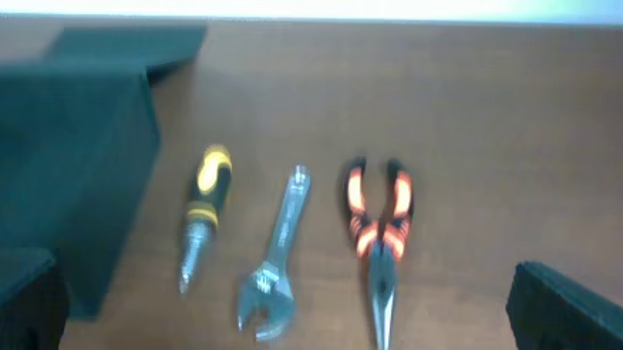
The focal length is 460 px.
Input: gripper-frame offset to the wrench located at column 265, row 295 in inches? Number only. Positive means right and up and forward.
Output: -0.6, -6.5, +6.2
